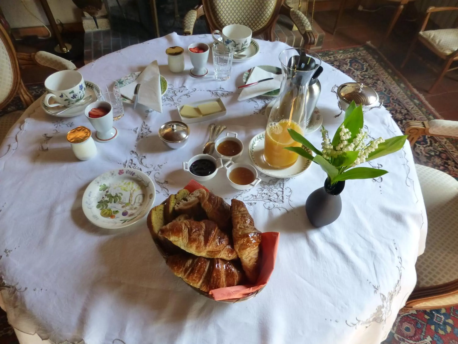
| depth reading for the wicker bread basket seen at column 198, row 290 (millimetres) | 680 |
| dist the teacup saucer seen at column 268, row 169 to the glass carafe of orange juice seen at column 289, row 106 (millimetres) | 153 |
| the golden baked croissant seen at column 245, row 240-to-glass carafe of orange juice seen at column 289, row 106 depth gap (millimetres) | 209 |
